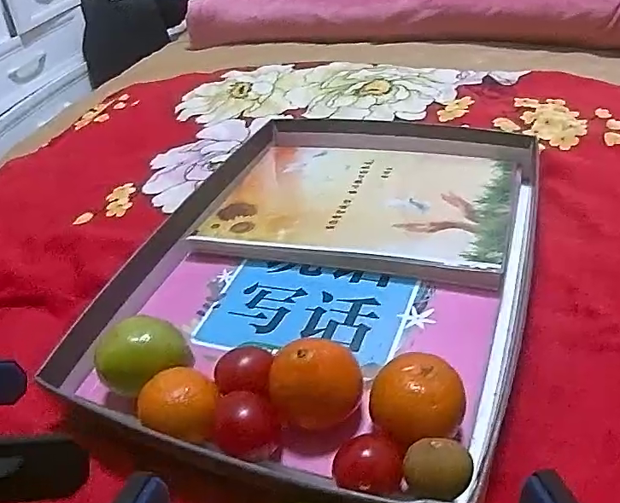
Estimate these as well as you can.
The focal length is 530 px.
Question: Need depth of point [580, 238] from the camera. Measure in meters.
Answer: approx. 0.301 m

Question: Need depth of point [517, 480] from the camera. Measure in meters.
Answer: approx. 0.189 m

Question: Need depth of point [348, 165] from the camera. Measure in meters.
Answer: approx. 0.407 m

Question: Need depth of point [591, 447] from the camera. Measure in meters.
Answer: approx. 0.192 m

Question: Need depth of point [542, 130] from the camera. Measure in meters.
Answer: approx. 0.412 m

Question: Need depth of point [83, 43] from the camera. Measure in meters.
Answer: approx. 1.519 m

